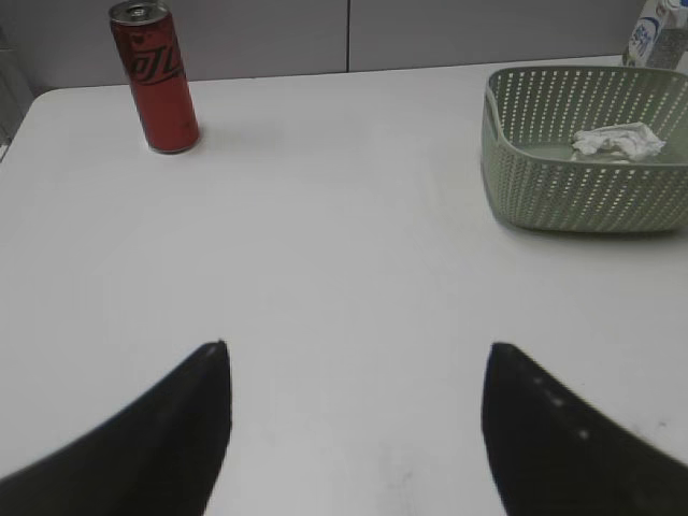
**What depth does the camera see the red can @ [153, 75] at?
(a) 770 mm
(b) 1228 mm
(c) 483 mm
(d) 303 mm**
(c) 483 mm

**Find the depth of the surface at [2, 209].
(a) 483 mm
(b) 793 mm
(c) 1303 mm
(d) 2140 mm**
(a) 483 mm

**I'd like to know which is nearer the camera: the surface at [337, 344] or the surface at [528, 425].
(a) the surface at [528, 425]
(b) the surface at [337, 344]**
(a) the surface at [528, 425]

